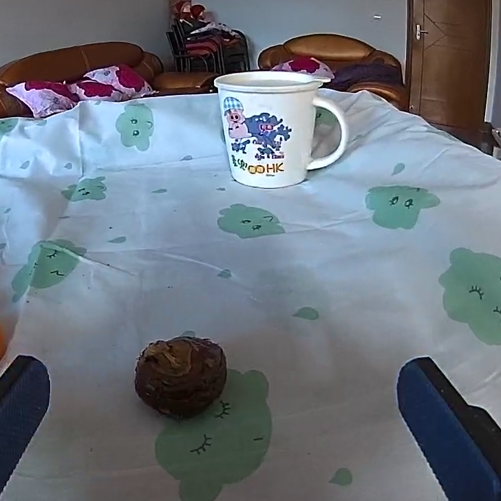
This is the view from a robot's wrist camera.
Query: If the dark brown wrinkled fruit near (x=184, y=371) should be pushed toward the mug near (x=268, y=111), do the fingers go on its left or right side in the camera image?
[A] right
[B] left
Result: B
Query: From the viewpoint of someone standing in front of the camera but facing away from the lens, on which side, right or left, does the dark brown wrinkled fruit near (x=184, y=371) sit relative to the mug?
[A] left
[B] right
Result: A
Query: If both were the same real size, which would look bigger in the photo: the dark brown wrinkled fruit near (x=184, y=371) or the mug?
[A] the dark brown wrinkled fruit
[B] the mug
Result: A
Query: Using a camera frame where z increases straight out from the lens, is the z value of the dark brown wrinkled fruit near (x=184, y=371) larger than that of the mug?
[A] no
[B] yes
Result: A
